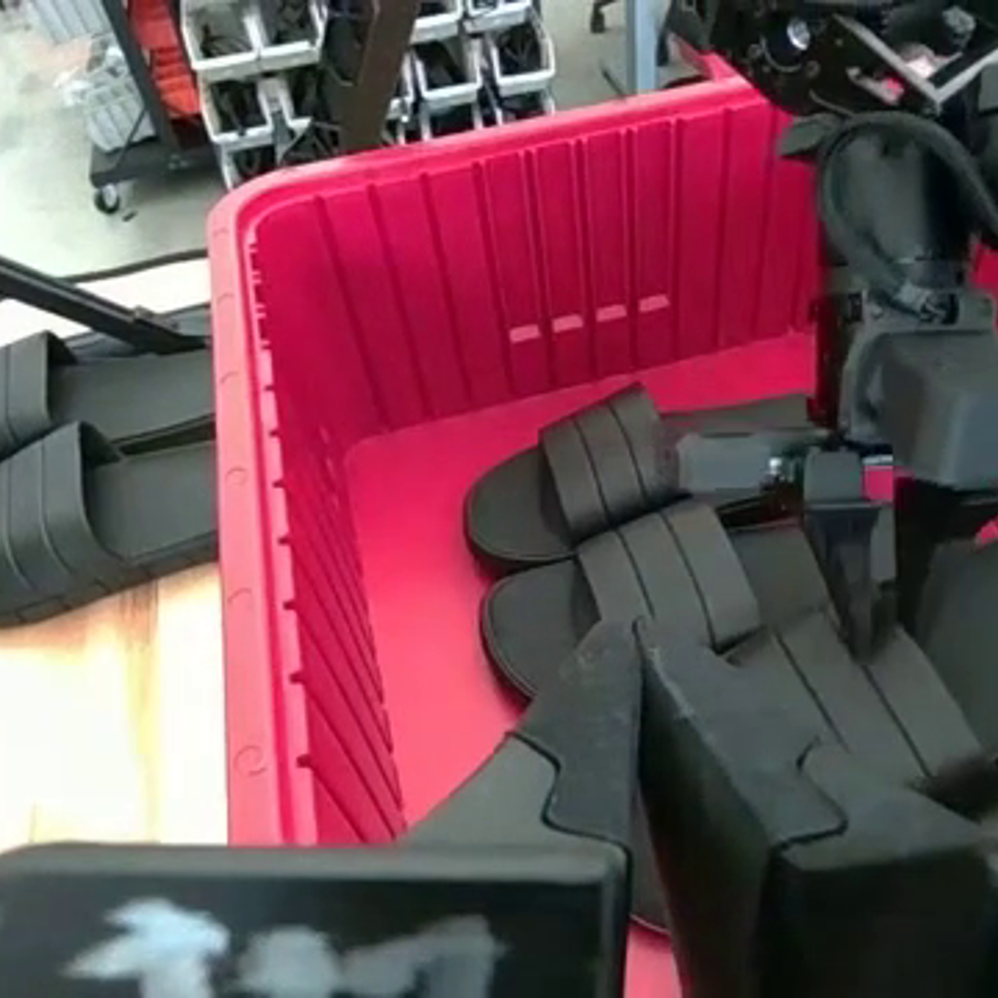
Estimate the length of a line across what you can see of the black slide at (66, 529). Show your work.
Actual size ≈ 11.0 cm
Edges: (36, 443), (91, 600)
Apparent size = √((91 - 36)² + (600 - 443)²) = 166 px
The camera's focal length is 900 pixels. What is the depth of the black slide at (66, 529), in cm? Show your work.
Depth = focal length × actual size / apparent size = 900 × 11.0 / 166 = 59.6 cm
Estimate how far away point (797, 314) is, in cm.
67.4
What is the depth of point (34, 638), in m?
0.577
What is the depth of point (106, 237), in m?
2.464
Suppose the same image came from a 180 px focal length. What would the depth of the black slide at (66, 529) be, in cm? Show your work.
Depth = focal length × actual size / apparent size = 180 × 11.0 / 166 = 11.9 cm
